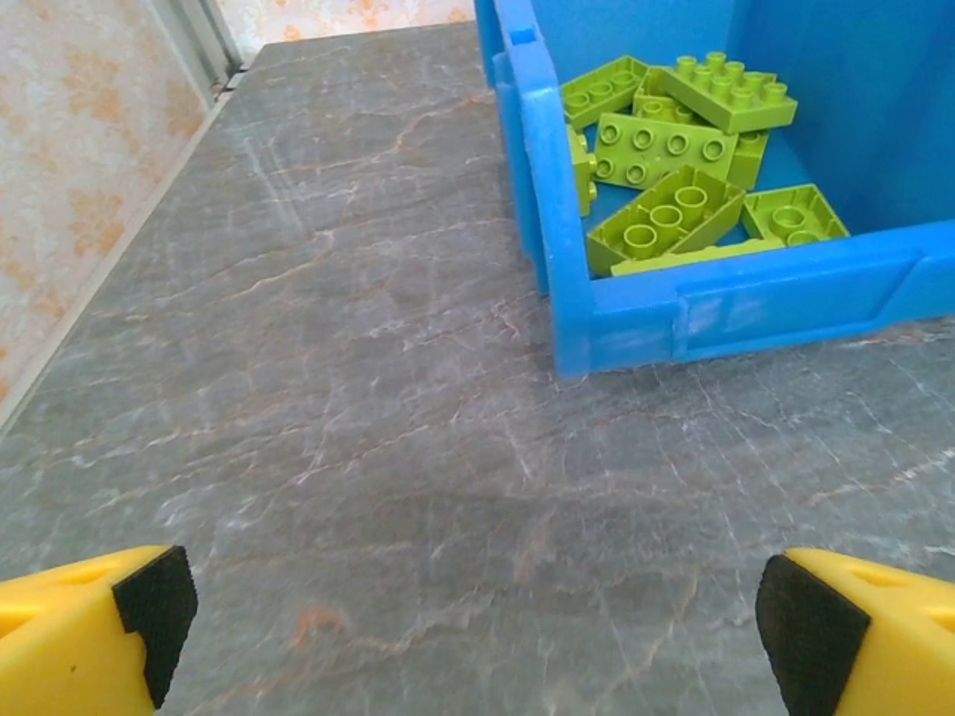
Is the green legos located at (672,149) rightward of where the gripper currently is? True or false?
true
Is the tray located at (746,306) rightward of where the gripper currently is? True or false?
true
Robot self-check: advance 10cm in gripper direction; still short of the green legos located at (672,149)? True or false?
true
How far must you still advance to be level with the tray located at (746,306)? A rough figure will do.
approximately 11cm
